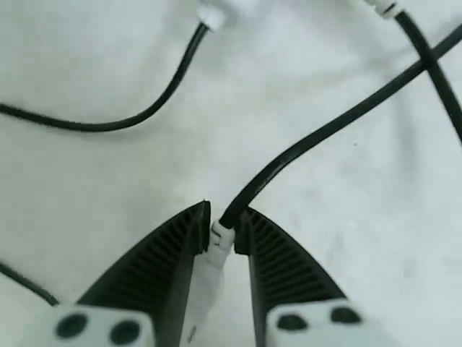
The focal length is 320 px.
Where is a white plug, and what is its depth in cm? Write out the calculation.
Position in the image: (217, 14)
Opposite edges: (198, 15), (255, 15)
Apparent size = 255 − 198 = 57 px
True size ≈ 2.3 cm
Depth = focal length × true size ÷ apparent size = 320 × 2.3 ÷ 57 = 12.9 cm
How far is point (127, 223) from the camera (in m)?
0.17
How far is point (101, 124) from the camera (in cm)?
15.2
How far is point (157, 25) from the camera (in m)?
0.14
